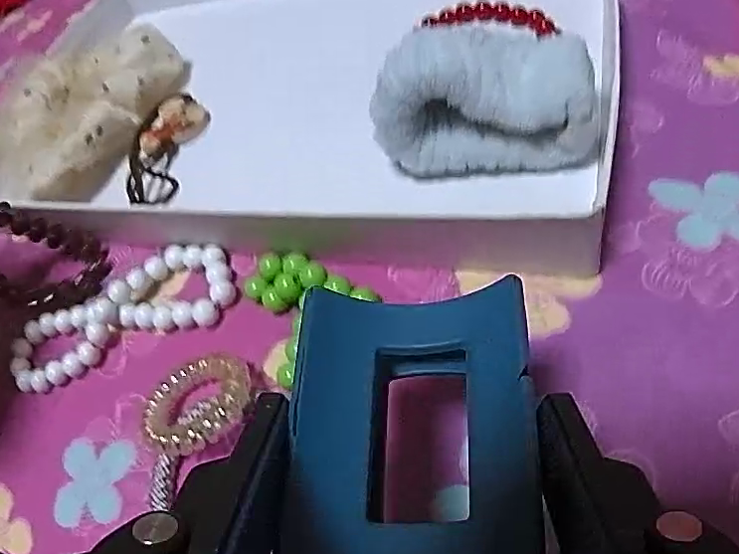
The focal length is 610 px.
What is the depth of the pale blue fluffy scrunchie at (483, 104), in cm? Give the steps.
Physical size ≈ 7.7 cm
Edge pixels: (370, 105), (596, 92)
Size in pixels = √((596 - 370)² + (105 - 92)²) = 226 px
Distance from the camera = focal length · physical size / size in pixels = 610 · 7.7 / 226 = 20.8 cm
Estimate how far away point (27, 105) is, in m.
0.292
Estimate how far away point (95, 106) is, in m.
0.276
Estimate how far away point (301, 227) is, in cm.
20.1
